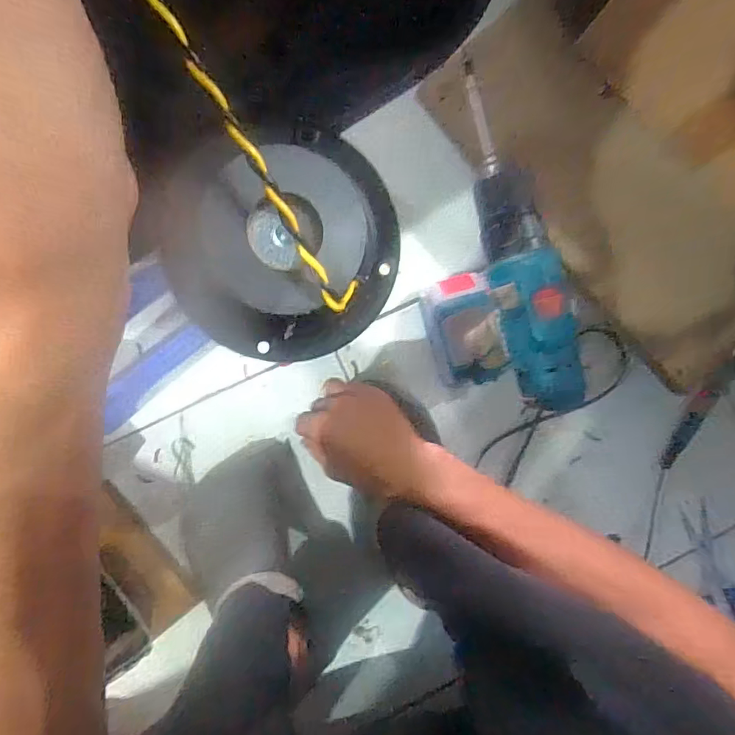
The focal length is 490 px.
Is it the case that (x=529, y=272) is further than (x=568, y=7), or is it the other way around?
(x=568, y=7)

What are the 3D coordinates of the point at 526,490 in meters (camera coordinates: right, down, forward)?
(0.176, 0.137, 0.544)

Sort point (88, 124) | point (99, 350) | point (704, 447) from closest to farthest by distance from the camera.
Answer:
point (88, 124)
point (99, 350)
point (704, 447)

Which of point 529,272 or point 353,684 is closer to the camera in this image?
point 529,272

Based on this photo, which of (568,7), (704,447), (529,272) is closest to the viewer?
(529,272)

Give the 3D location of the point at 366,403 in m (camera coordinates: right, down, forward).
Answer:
(-0.001, 0.030, 0.410)

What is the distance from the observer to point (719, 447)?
549mm

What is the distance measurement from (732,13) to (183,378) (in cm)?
57.3

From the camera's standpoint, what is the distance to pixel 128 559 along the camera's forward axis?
50.0 cm

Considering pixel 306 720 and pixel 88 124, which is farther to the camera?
pixel 306 720

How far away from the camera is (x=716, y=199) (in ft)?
1.502

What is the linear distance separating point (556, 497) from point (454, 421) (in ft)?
0.478

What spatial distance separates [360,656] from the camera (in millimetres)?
523

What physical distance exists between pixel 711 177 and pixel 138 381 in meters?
0.590

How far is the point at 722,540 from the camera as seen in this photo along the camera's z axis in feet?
1.829

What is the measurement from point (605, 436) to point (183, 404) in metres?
0.460

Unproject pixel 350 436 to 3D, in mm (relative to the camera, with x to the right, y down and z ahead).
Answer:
(-14, 56, 400)

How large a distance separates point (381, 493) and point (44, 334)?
0.320 meters

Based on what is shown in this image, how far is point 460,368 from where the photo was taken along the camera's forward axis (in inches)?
19.20

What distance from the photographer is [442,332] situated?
0.499 m

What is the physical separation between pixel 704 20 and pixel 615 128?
0.323 ft

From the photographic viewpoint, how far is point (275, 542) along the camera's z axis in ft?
1.701

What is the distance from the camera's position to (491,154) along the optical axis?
35.5 cm
